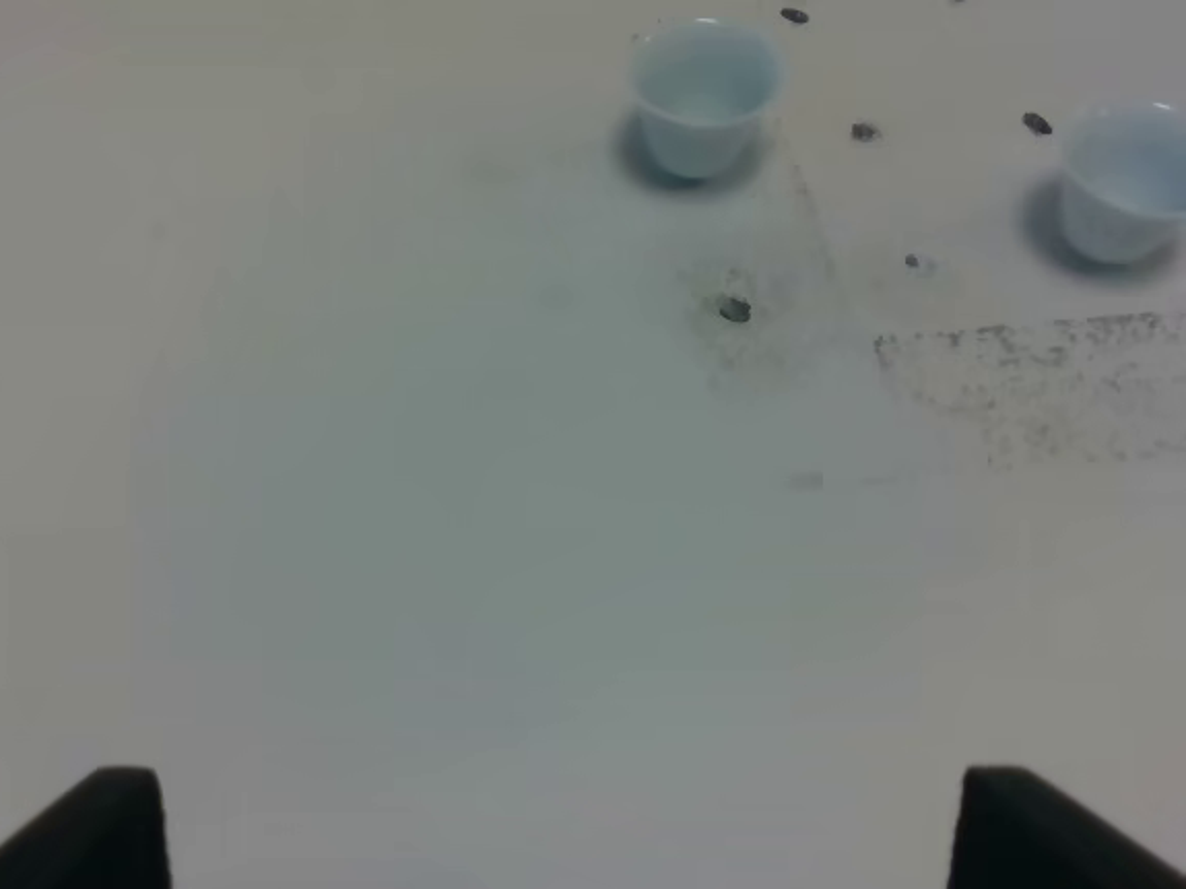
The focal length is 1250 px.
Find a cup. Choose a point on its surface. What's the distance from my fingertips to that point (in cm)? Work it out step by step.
Where the fingertips would meet: at (571, 807), depth ≈ 12.4 cm
Cup: at (706, 77), depth ≈ 50.6 cm
Forward = object depth − fingertip depth = 50.6 − 12.4 = 38.2 cm
Right of the fingertips ≈ 6.5 cm
Down from the fingertips ≈ -20.1 cm
Total distance = √(forward² + right² + down²) = √(38.2² + 6.5² + (-20.1)²) = 43.7 cm
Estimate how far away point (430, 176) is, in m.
0.505
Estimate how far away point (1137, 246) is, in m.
0.469
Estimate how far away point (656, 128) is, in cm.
48.3
